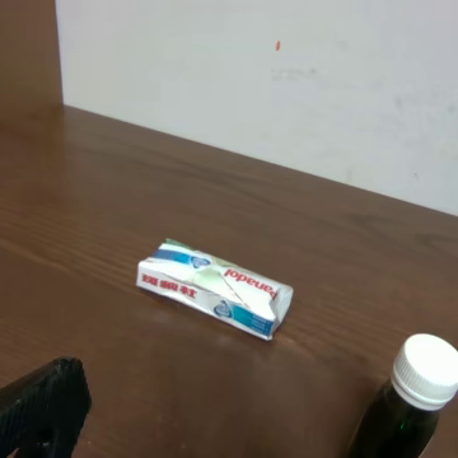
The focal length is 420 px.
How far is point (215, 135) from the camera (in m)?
0.631
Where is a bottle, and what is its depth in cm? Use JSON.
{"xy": [400, 420], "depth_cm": 19.1}
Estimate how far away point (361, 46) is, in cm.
51.8
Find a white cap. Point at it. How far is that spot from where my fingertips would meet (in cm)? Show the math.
Where the fingertips would meet: pixel (270, 376), depth ≈ 9.5 cm
White cap: pixel (428, 368), depth ≈ 18.2 cm
Ahead = object depth - fingertip depth = 18.2 - 9.5 = 8.7 cm
Right of the fingertips ≈ 6.9 cm
Down from the fingertips ≈ 2.8 cm
Straight-line distance = sqrt(ahead^2 + right^2 + down^2) = sqrt(8.7^2 + 6.9^2 + 2.8^2) = 11.5 cm
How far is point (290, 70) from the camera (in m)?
0.556
